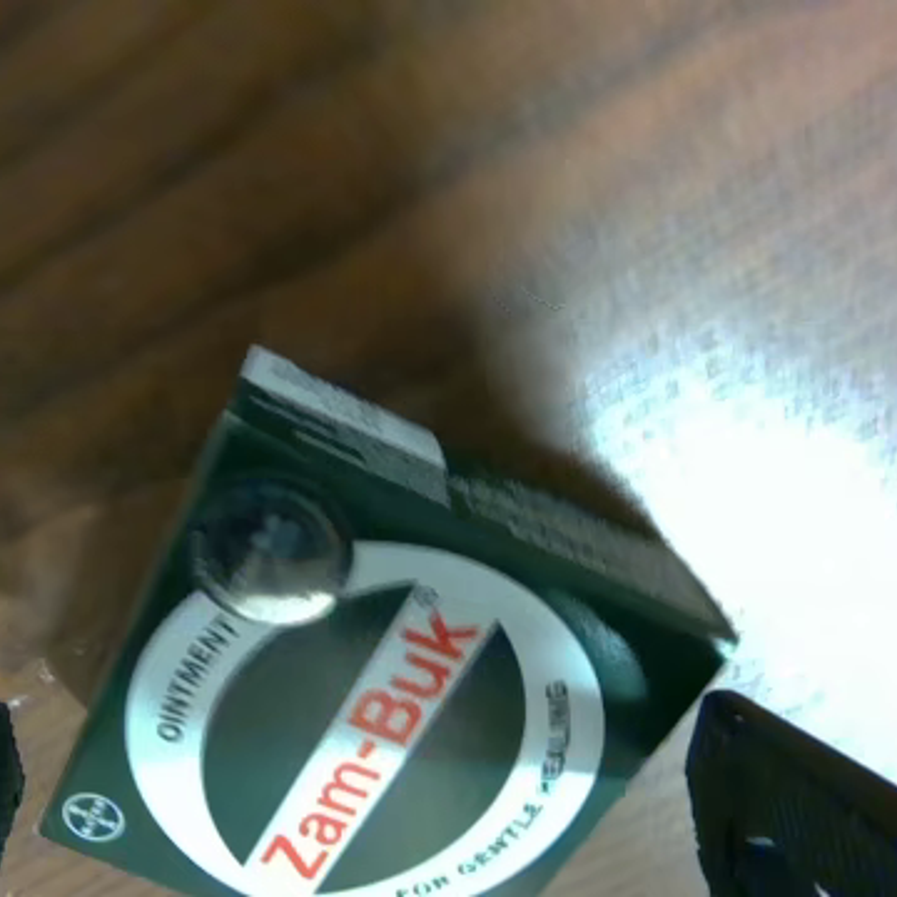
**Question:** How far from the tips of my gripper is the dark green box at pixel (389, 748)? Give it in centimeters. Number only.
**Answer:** 0.8

